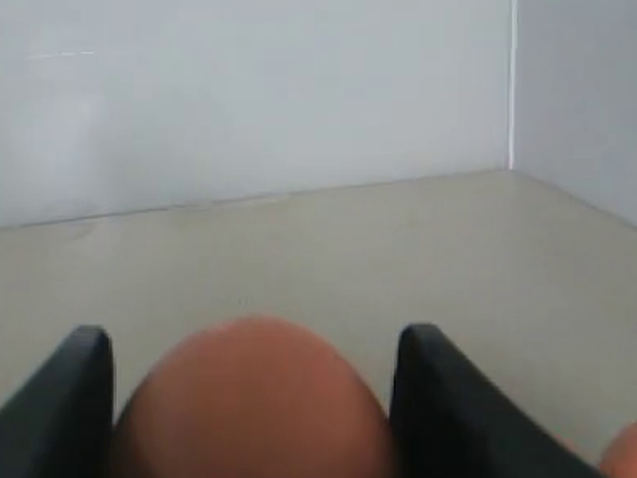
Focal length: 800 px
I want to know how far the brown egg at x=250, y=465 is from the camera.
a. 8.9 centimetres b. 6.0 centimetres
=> a
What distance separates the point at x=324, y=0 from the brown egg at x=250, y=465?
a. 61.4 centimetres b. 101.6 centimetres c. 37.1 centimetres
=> a
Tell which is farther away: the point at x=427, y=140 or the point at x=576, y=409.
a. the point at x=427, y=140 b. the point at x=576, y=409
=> a
